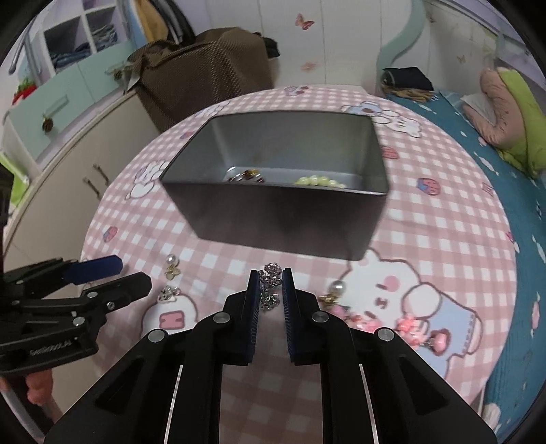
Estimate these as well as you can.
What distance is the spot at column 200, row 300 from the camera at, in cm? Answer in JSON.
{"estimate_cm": 14.6}
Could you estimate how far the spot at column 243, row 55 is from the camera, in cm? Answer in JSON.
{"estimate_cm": 68.8}
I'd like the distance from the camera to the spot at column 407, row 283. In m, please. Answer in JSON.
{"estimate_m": 0.126}
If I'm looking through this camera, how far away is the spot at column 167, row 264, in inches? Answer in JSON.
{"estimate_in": 6.7}
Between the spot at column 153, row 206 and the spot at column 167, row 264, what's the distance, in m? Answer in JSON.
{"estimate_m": 0.089}
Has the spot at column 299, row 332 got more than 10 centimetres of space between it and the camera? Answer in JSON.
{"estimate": false}
